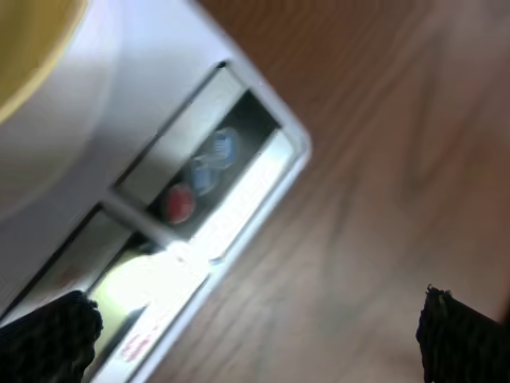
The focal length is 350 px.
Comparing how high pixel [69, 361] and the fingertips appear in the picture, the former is lower.
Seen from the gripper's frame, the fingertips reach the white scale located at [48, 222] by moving 7 cm to the left, 1 cm up and 3 cm forward.
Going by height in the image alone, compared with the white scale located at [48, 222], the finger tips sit lower.
